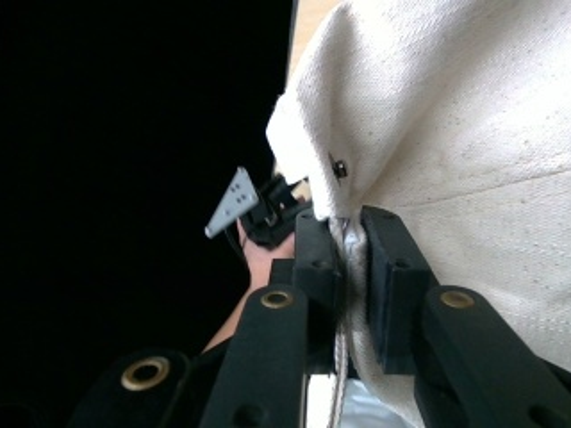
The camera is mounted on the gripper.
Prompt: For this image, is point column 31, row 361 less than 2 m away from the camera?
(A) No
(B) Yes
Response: B

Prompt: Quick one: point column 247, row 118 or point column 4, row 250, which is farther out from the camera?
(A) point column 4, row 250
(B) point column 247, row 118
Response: B

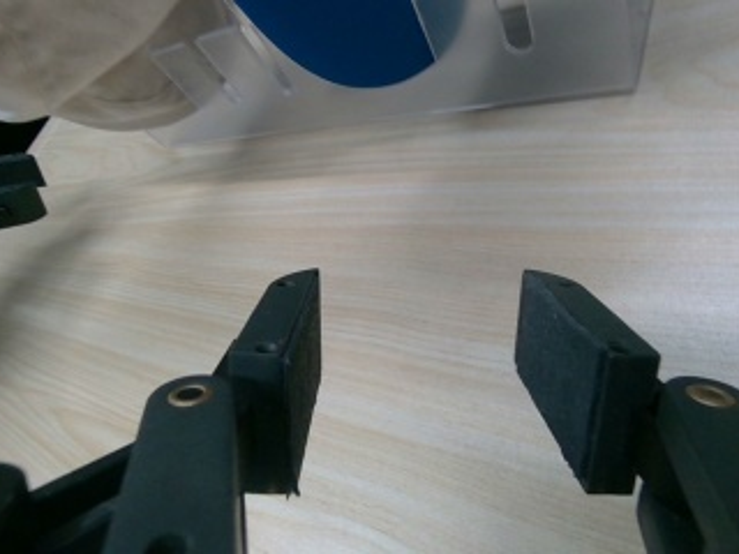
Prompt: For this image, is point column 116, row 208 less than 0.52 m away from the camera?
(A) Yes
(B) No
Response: A

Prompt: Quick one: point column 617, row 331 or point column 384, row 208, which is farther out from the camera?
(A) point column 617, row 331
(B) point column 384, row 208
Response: B

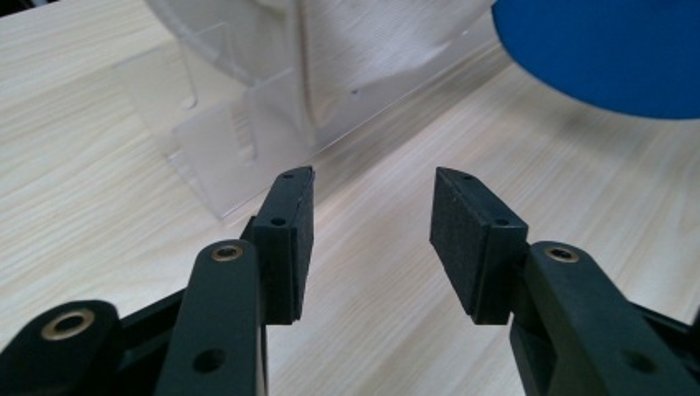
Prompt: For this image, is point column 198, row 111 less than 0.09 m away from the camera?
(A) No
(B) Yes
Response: A

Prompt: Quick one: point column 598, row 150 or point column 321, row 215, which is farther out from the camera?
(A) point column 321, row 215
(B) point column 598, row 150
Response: B

